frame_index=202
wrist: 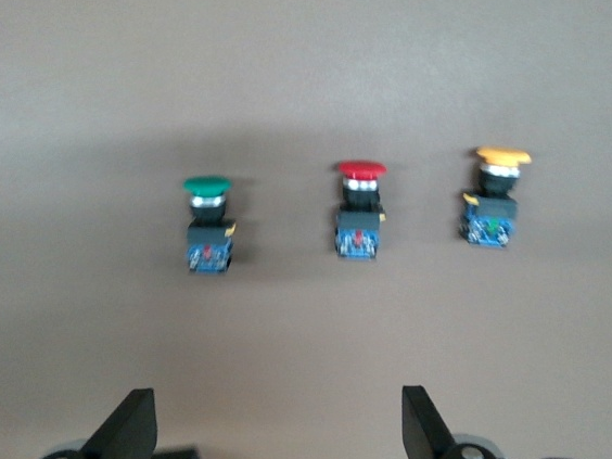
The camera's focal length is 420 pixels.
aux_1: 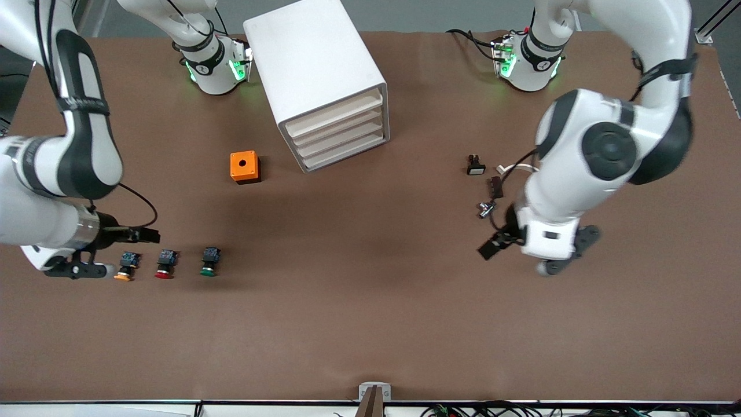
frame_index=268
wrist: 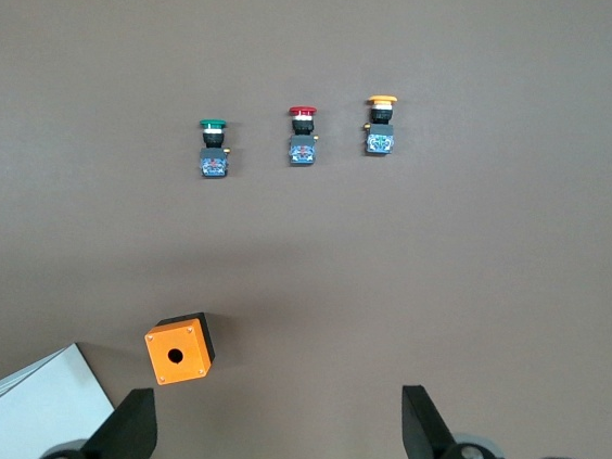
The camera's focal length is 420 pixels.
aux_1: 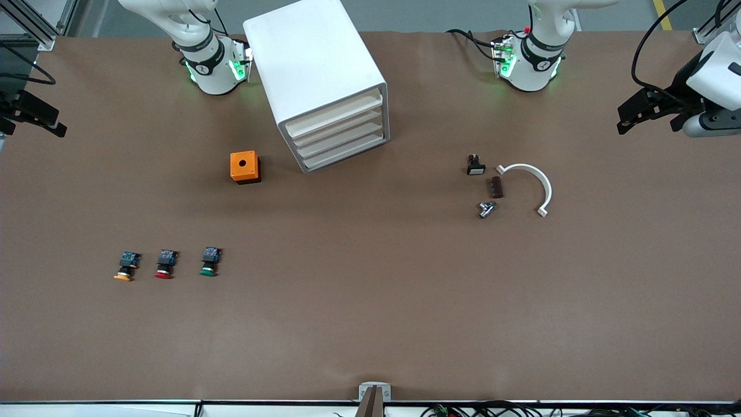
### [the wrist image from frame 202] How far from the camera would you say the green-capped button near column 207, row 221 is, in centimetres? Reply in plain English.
Looking through the camera, the green-capped button near column 207, row 221 is about 35.0 cm away.

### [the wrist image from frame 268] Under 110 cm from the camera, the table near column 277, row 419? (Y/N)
Y.

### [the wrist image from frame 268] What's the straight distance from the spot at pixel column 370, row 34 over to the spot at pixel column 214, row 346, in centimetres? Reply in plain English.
In the real scene, the spot at pixel column 370, row 34 and the spot at pixel column 214, row 346 are separated by 51.5 cm, point to point.

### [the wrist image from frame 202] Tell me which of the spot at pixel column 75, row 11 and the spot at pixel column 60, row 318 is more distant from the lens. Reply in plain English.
Measured from the camera, the farther of the spot at pixel column 75, row 11 and the spot at pixel column 60, row 318 is the spot at pixel column 60, row 318.

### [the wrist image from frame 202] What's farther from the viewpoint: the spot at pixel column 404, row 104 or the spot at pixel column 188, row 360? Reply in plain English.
Of the two, the spot at pixel column 404, row 104 and the spot at pixel column 188, row 360, the farther is the spot at pixel column 188, row 360.

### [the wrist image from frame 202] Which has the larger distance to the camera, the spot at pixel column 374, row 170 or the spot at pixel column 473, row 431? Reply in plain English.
Measured from the camera, the farther of the spot at pixel column 374, row 170 and the spot at pixel column 473, row 431 is the spot at pixel column 473, row 431.

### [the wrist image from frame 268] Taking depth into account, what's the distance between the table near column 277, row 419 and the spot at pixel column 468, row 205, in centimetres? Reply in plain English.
The distance separating the table near column 277, row 419 and the spot at pixel column 468, row 205 is roughly 44.7 cm.

